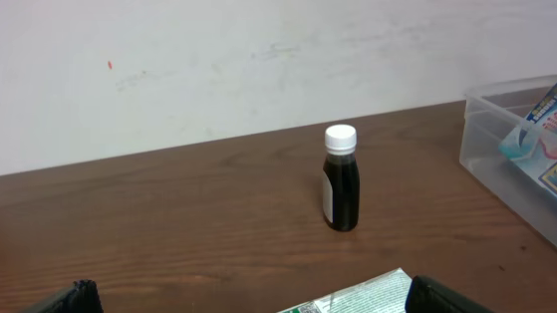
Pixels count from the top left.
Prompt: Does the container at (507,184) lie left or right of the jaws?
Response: right

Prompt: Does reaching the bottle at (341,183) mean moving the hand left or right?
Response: right

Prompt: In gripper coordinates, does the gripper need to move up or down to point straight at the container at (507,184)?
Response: down

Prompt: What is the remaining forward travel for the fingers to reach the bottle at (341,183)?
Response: 22.3 cm

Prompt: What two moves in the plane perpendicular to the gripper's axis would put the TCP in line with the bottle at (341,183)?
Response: right 9.8 cm and down 7.6 cm

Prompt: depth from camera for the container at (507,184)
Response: 35.0 cm

